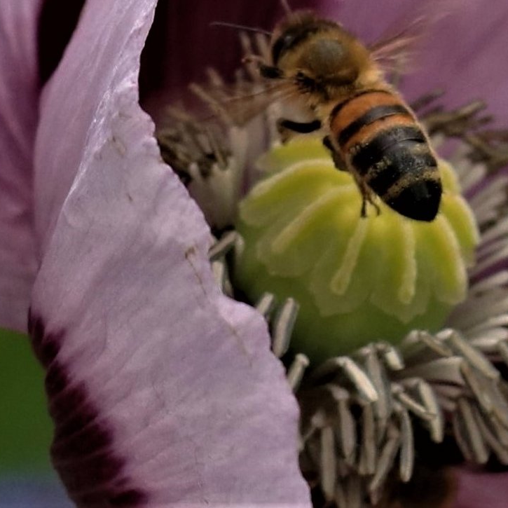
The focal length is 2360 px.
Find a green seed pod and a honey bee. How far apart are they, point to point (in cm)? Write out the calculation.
Green seed pod: pixel (348, 254), depth: about 12.1 cm
Honey bee: pixel (354, 111), depth: about 11.7 cm
Gap in the image plane: about 0.7 cm
Depth gap = 12.1 - 11.7 = 0.4 cm
Straight-line distance = sqrt(gap in the image plane^2 + depth gap^2) = sqrt(0.7^2 + 0.4^2) = 0.8 cm
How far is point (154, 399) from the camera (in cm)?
10.3
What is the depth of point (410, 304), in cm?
12.3
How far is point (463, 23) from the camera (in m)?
0.137
